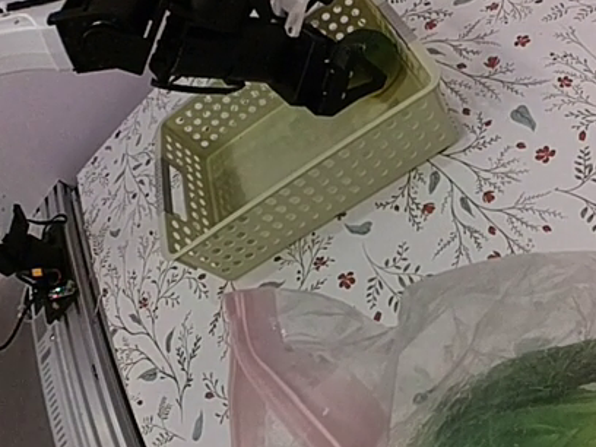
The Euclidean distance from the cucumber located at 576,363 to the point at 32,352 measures 28.3 inches.
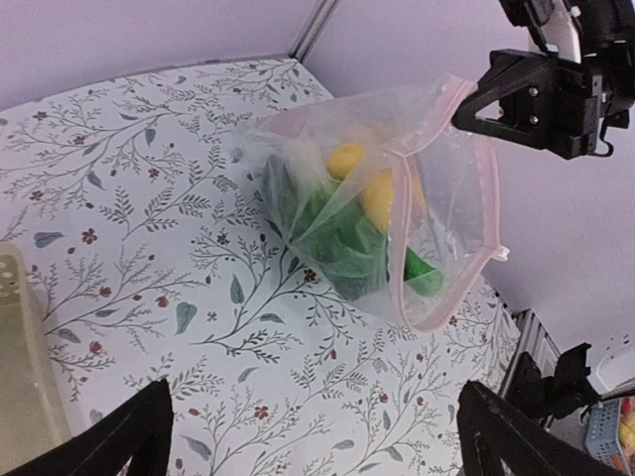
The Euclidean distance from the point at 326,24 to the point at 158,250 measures 22.6 inches.
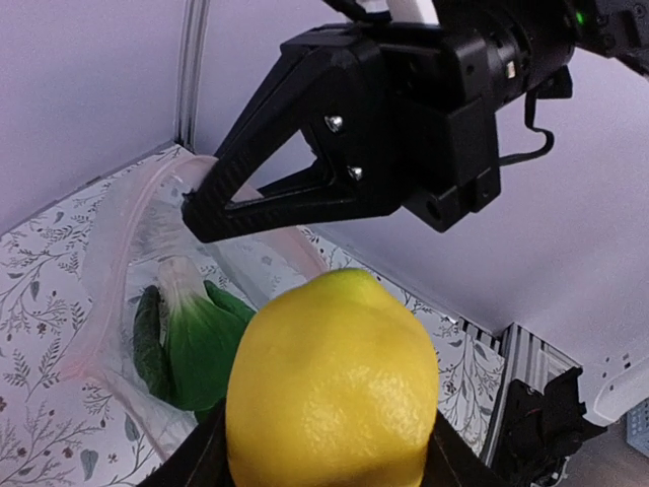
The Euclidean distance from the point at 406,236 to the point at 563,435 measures 14.7 inches.
